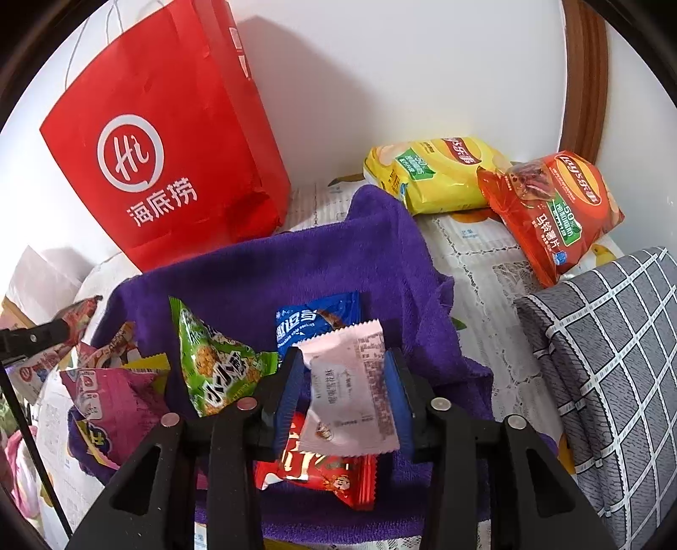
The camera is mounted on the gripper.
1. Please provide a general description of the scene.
A black gripper is positioned over a purple cloth on which several colourful snack packets lie. Further packaged items and a red bag stand around the cloth on a light patterned covering, with a white wall behind. A folded grey cloth with a pale grid pattern rests on the right.
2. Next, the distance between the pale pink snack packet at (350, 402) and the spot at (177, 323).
11.3 centimetres
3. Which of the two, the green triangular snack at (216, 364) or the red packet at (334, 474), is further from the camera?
The green triangular snack
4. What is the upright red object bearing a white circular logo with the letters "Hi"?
It is a paper carrier bag.
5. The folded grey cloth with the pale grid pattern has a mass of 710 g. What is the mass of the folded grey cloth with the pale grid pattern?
The folded grey cloth has a mass of 710 g.
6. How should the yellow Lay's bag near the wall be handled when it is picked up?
It should be gripped lightly so that the bag does not burst and its contents are not crushed.
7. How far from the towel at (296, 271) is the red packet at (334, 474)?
15.4 centimetres
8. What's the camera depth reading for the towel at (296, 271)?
21.0 centimetres
